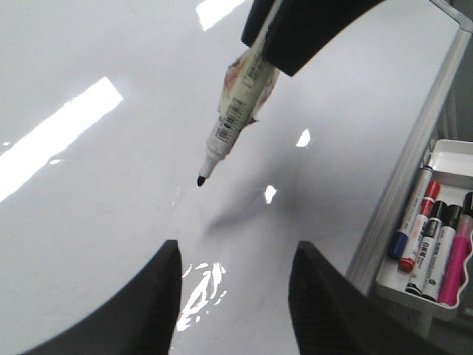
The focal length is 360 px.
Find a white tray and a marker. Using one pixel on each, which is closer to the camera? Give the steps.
White tray: at (452, 151), depth ≈ 57.6 cm
Marker: at (236, 119), depth ≈ 18.8 cm
Comparison: 18.8 < 57.6
Closer to the camera: marker
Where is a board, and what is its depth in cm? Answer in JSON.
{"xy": [89, 222], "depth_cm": 21.5}
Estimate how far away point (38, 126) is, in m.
0.228
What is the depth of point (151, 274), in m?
0.089
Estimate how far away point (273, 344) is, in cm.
22.3
